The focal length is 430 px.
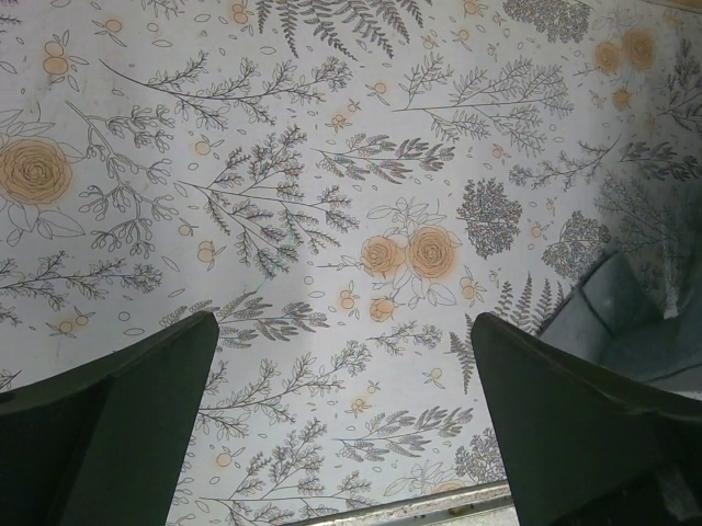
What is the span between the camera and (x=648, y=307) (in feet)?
1.255

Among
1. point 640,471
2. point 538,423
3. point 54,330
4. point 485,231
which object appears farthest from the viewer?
point 485,231

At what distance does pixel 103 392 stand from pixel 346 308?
0.222 metres

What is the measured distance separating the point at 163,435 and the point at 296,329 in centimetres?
18.1

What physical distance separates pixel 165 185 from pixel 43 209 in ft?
0.225

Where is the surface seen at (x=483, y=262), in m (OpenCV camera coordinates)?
(0.102, -0.005, 0.334)

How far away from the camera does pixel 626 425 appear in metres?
0.068

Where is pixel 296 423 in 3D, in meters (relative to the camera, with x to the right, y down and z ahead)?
(-0.038, 0.105, 0.288)

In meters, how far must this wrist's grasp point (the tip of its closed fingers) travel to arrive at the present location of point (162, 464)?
0.069

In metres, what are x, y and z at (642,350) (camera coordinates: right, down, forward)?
(0.231, 0.065, 0.337)

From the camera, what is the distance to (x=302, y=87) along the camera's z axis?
294 mm

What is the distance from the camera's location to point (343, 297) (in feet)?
0.983

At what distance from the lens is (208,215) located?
27.5 cm

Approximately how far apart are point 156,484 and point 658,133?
47.7 cm

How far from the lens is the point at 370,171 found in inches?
12.11

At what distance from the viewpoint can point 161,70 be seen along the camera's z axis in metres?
0.268

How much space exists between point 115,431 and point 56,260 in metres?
0.209

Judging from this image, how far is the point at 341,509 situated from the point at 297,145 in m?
0.255

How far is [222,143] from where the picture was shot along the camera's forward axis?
0.278m

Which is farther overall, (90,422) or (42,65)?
(42,65)

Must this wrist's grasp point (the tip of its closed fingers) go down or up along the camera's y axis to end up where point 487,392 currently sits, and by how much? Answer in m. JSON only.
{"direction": "down", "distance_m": 0.021}

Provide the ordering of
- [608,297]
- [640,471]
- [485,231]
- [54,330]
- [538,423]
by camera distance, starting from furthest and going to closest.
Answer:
[608,297], [485,231], [54,330], [538,423], [640,471]

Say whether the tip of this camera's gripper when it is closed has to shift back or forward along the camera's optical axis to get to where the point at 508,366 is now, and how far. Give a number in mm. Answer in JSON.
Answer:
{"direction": "back", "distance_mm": 32}

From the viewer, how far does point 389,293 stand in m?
0.310

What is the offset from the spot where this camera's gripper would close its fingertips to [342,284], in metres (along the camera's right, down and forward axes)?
(-0.004, -0.008, 0.150)

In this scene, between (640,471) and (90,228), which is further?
(90,228)
